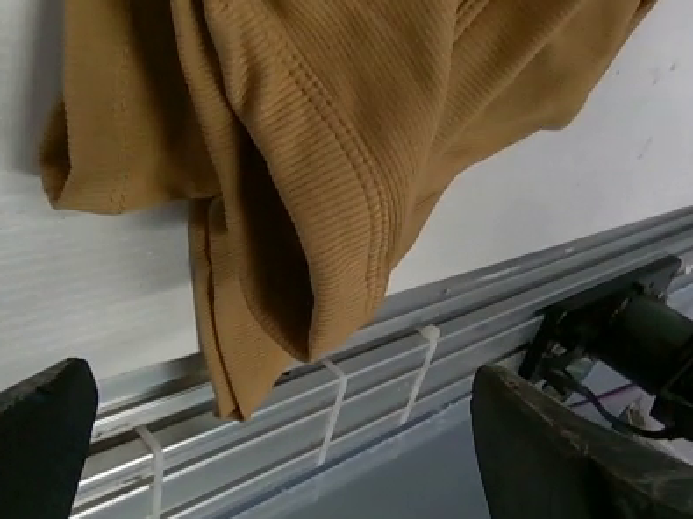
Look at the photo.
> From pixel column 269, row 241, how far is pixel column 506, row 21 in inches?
3.4 inches
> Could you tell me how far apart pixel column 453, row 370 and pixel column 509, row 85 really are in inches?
9.3 inches
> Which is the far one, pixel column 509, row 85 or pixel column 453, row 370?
pixel column 453, row 370
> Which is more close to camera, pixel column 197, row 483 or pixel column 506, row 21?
pixel column 506, row 21
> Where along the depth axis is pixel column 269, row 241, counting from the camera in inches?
6.9 inches
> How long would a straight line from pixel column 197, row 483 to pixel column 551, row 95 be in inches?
8.1 inches
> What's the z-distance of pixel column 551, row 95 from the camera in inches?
8.7 inches
